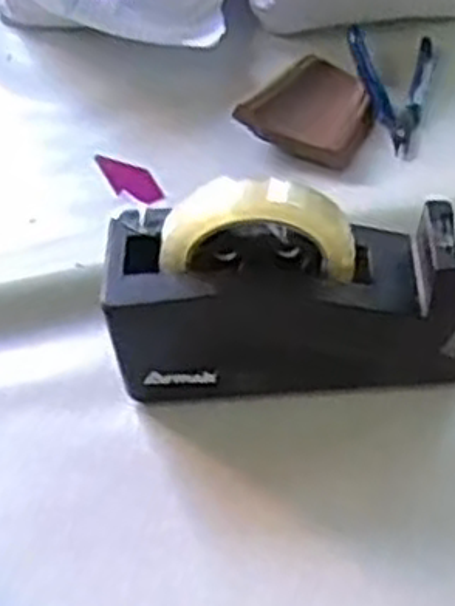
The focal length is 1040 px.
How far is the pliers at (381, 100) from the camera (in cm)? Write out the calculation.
Edge pixels: (351, 26), (405, 158)
True size parallel to the image plane ≈ 10.7 cm
Size in the image = sqrt((405 - 351)^2 + (158 - 26)^2) = 143 px
Depth = focal length * true size / size in the image = 1040 * 10.7 / 143 = 77.8 cm
